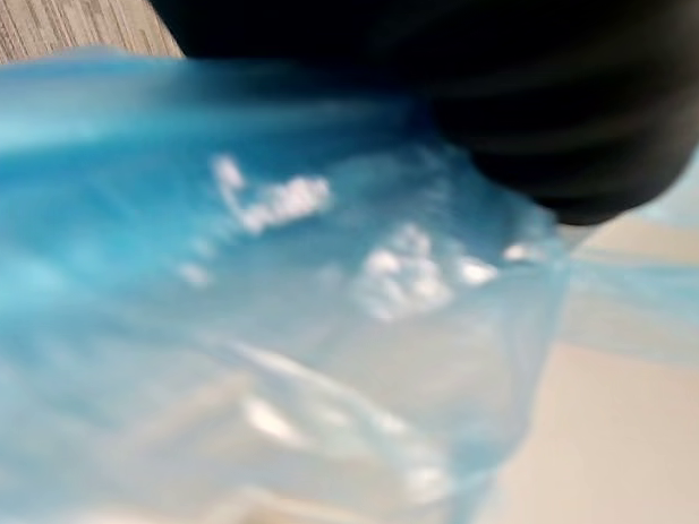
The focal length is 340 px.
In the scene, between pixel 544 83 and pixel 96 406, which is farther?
pixel 96 406

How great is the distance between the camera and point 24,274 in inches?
4.41

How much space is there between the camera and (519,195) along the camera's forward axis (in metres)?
0.09

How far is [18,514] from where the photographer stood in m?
0.12

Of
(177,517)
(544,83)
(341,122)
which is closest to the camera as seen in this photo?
(544,83)

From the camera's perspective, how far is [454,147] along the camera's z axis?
9.3cm

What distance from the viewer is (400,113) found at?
9.4 cm

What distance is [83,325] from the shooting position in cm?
12.6

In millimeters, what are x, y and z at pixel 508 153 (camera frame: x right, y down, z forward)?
(33, -22, 70)

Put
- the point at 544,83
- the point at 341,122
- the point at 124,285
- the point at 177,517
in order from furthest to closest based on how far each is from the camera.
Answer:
the point at 177,517, the point at 124,285, the point at 341,122, the point at 544,83

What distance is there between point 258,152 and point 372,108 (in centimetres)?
5.1

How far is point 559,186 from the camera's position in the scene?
0.238ft

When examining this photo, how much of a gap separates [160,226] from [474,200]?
0.382 ft

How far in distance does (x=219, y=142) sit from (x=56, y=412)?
115 mm

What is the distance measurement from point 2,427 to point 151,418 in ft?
0.15

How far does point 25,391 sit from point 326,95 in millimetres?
142

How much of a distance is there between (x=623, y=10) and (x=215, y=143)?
4.55 inches

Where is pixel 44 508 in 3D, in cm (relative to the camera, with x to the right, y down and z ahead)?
(-10.8, 8.8, 12.1)

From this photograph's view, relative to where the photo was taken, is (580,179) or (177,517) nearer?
(580,179)

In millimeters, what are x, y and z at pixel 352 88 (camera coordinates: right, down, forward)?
(1, -47, 95)

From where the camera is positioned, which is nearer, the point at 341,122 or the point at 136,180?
the point at 341,122

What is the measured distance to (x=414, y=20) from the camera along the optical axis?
10.8cm

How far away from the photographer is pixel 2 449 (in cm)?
11.8
